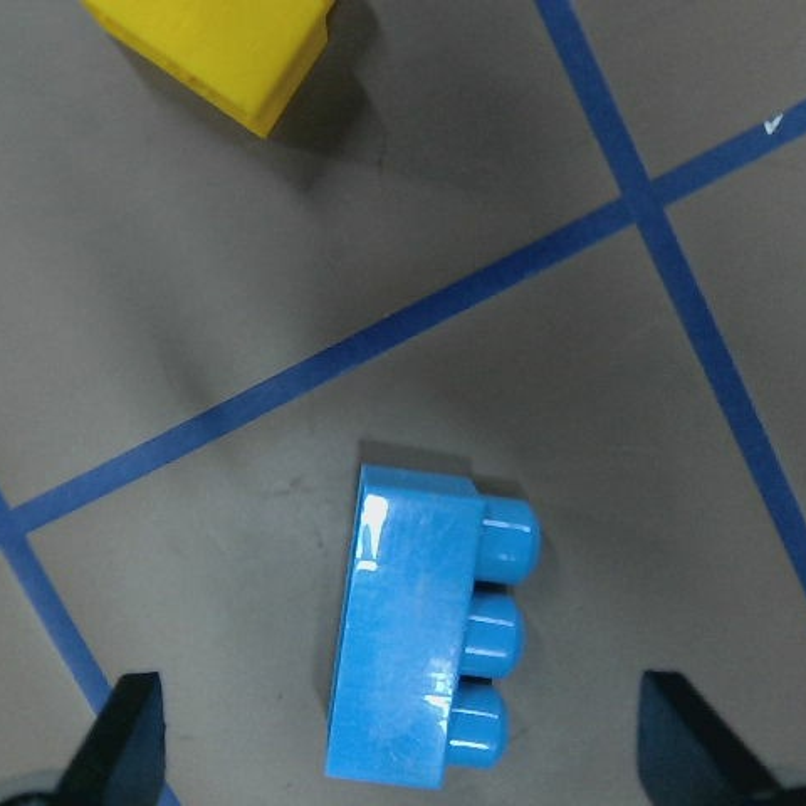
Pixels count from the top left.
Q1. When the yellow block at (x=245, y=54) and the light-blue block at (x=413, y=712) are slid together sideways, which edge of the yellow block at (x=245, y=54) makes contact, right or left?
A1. right

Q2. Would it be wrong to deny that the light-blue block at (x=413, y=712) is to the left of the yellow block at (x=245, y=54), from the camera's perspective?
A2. no

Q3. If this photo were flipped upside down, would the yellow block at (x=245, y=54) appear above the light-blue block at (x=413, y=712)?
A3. no

